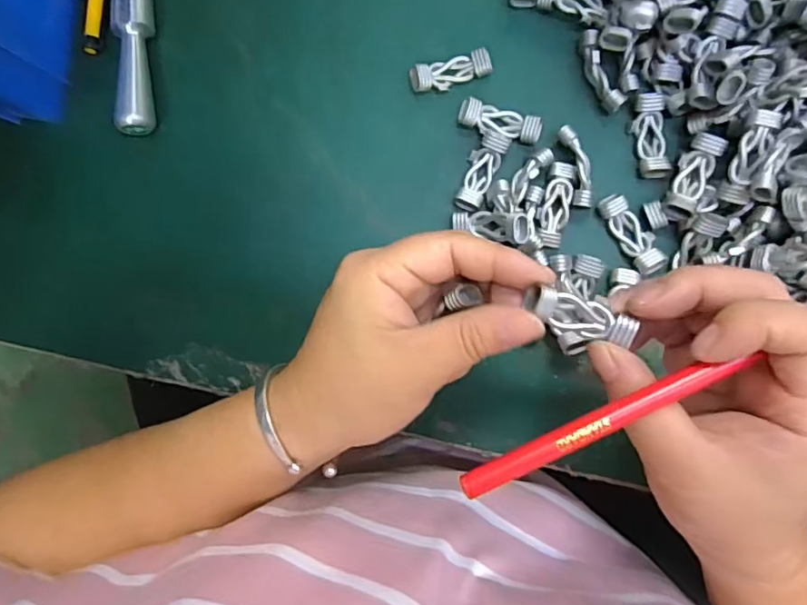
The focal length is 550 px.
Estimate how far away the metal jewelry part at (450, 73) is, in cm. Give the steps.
Endpoints: (409, 83), (492, 62)
Real size ~ 4.8 cm
Size in pixels = sqrt((492 - 409)**2 + (83 - 62)**2) = 86 px
Distance = focal length * real size / size in pixels = 550 * 4.8 / 86 = 30.7 cm
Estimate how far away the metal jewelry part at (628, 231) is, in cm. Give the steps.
Endpoints: (607, 197), (657, 274)
Real size ~ 5.0 cm
Size in pixels = sqrt((657 - 607)**2 + (274 - 197)**2) = 92 px
Distance = focal length * real size / size in pixels = 550 * 5.0 / 92 = 29.9 cm
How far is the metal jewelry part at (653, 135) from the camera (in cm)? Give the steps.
Endpoints: (644, 92), (654, 178)
Real size ~ 4.7 cm
Size in pixels = sqrt((654 - 644)**2 + (178 - 92)**2) = 87 px
Distance = focal length * real size / size in pixels = 550 * 4.7 / 87 = 29.7 cm
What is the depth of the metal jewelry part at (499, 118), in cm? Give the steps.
Endpoints: (459, 110), (541, 134)
Real size ~ 4.8 cm
Size in pixels = sqrt((541 - 459)**2 + (134 - 110)**2) = 85 px
Distance = focal length * real size / size in pixels = 550 * 4.8 / 85 = 31.1 cm
